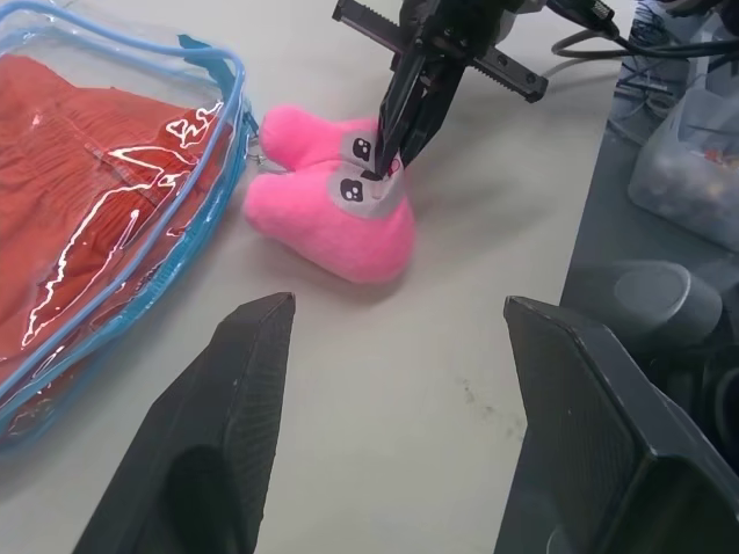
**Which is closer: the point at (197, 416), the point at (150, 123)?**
The point at (197, 416).

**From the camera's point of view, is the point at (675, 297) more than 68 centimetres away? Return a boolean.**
False

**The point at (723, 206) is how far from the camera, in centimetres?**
About 99.6 centimetres.

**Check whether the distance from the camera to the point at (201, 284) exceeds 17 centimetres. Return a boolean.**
True

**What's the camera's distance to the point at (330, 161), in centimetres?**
About 23.5 centimetres.

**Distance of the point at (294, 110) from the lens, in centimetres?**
About 24.2 centimetres.

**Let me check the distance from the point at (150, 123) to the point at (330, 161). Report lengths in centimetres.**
About 10.7 centimetres.

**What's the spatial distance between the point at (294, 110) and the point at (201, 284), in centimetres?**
About 10.3 centimetres.

